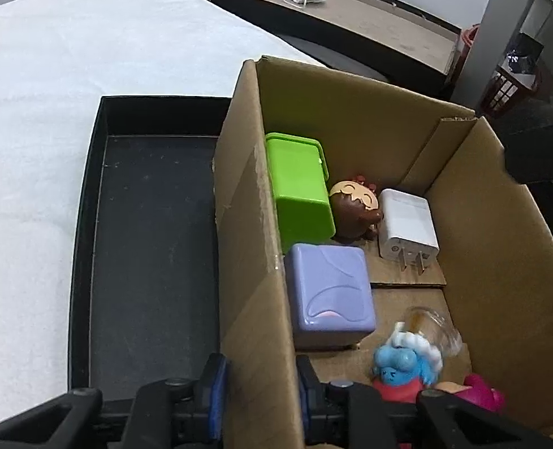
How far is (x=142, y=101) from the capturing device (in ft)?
0.925

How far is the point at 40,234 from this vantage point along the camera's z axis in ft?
0.750

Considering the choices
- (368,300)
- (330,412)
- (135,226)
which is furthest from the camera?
(135,226)

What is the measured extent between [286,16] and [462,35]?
30.9 centimetres

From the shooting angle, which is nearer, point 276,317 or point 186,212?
point 276,317

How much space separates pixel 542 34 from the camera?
2.067 feet

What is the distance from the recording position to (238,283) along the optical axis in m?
0.161

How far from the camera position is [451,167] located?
0.273 m

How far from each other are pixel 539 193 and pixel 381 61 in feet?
0.858

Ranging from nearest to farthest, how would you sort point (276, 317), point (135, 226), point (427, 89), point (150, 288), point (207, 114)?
1. point (276, 317)
2. point (150, 288)
3. point (135, 226)
4. point (207, 114)
5. point (427, 89)

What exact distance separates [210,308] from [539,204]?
0.360 meters

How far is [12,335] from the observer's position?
184 mm

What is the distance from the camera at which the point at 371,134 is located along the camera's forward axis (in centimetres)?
25.8

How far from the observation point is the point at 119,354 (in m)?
0.195

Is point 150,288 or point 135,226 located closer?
point 150,288

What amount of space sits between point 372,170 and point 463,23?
709 millimetres

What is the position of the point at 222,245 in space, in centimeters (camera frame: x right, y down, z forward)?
(-2.5, 1.0, 19.7)

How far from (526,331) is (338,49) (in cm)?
45.0

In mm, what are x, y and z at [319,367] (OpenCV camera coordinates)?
(22, 71, 202)

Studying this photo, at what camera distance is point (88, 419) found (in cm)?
7.7

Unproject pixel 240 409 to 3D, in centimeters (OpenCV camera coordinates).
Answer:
(-1.2, 6.4, 13.5)

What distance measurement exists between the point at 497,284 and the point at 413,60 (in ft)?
1.212

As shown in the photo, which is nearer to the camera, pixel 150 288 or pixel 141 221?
pixel 150 288
